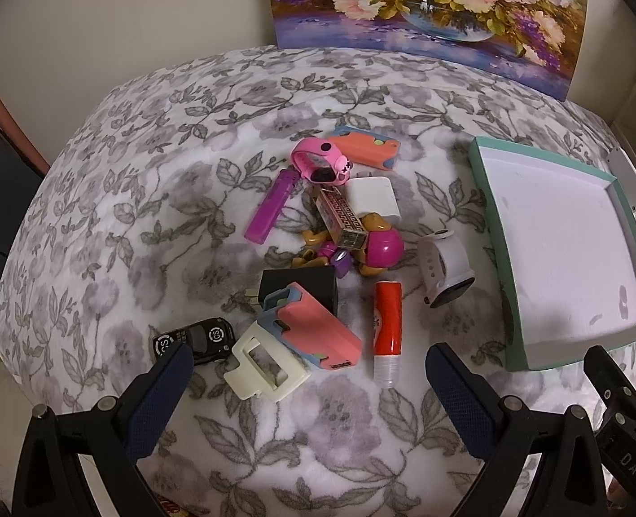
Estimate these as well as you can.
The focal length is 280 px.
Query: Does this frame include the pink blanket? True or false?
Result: False
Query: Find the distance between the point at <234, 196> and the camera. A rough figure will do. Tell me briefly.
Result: 26 cm.
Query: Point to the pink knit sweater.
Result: This image doesn't seem to have a pink knit sweater in it.
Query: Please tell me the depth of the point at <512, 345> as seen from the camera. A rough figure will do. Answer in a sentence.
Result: It's roughly 17 cm from the lens.
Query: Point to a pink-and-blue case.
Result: <316, 328>
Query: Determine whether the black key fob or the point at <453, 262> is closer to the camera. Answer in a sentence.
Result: The point at <453, 262> is in front.
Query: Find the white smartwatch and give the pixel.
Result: <446, 271>
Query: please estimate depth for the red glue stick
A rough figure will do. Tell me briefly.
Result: Looks like 18 cm.
